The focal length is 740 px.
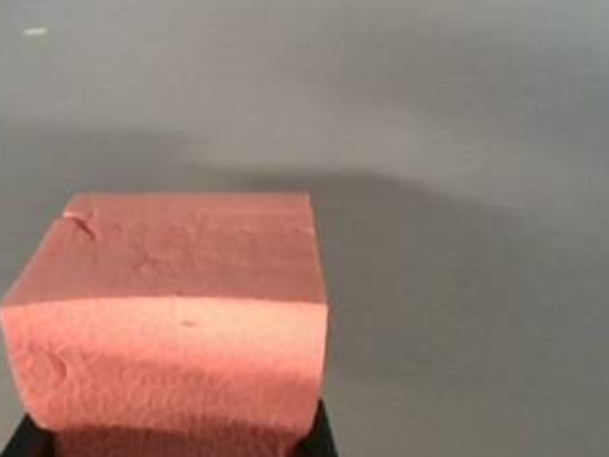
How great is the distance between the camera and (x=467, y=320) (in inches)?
10.80

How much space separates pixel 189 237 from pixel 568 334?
172 mm

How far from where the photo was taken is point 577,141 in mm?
253

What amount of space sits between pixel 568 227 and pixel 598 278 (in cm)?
2.2

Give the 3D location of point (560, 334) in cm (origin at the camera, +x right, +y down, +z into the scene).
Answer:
(9.0, 3.7, 27.6)

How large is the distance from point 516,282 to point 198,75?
0.435 feet

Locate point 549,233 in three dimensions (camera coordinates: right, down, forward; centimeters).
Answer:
(8.3, 0.1, 26.3)

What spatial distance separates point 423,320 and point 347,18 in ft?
0.36

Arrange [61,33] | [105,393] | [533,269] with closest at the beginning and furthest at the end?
[105,393] < [61,33] < [533,269]

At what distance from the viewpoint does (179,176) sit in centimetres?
25.6

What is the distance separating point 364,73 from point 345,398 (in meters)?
0.12

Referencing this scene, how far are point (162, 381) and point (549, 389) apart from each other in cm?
19.2

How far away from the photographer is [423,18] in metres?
0.24

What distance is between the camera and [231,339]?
0.13 metres

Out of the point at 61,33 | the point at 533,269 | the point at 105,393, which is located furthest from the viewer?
the point at 533,269

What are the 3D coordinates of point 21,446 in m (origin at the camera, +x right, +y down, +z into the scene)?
(-0.052, 0.040, 0.132)

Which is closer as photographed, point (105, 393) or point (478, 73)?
point (105, 393)

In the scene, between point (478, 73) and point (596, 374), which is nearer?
point (478, 73)

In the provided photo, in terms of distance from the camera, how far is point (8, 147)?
25.1 cm

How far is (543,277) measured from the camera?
0.27m

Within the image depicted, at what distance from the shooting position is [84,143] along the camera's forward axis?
25.1 centimetres

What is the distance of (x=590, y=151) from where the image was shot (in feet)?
0.83

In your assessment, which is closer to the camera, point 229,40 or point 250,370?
point 250,370
